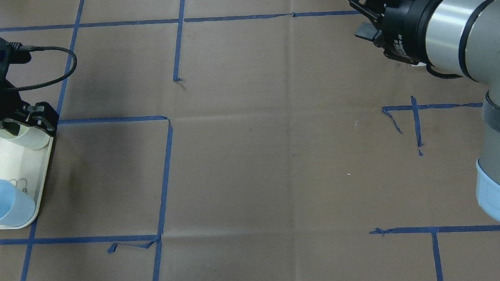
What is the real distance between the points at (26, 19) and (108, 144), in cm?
40.9
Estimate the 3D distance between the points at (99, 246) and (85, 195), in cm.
10.2
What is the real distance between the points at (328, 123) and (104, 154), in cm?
44.7
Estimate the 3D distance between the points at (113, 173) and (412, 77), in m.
0.628
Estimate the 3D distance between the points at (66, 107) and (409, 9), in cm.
75.8
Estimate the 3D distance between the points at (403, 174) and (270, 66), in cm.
35.0
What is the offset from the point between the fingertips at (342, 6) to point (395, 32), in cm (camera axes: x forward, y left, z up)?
-12.6, -3.6, -5.8
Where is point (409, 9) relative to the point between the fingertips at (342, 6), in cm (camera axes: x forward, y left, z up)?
-13.8, -4.5, -3.8
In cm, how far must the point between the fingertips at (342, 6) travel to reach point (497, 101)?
26.0
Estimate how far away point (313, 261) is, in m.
0.767
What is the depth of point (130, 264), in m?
0.778
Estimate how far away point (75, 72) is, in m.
0.950
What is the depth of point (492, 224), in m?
0.773
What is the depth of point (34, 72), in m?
0.959
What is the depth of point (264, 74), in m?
0.927
